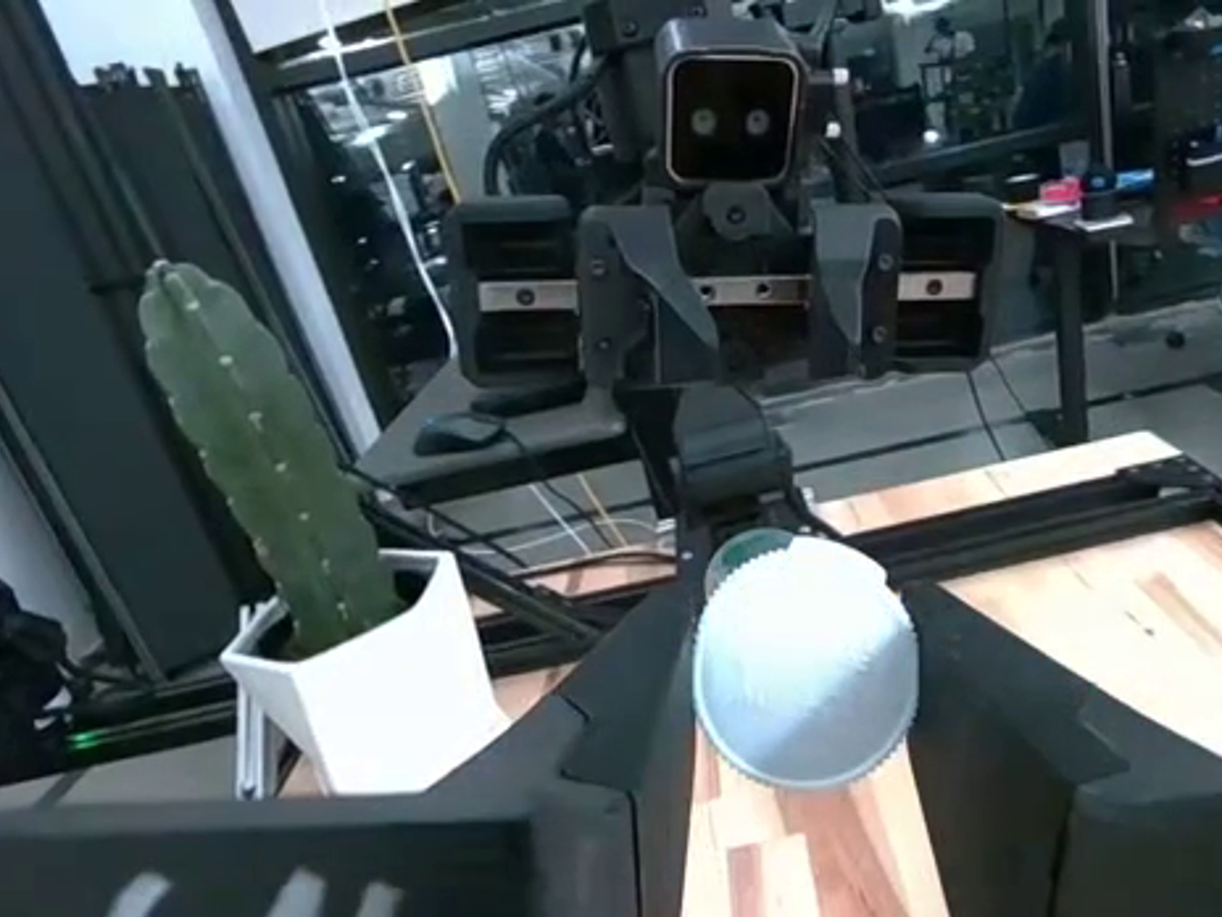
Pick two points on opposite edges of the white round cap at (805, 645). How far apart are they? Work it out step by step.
Actual size ~ 2.6 cm
Endpoints: (805, 538), (805, 789)
Apparent size = 789 - 538 = 251 px
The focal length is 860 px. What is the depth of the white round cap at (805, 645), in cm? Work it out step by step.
Distance from the camera = focal length * actual size / apparent size = 860 * 2.6 / 251 = 8.9 cm
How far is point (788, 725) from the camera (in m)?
0.087
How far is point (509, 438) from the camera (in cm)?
102.3
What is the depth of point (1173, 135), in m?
2.017
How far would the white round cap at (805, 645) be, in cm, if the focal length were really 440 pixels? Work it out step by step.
Distance from the camera = focal length * actual size / apparent size = 440 * 2.6 / 251 = 4.6 cm
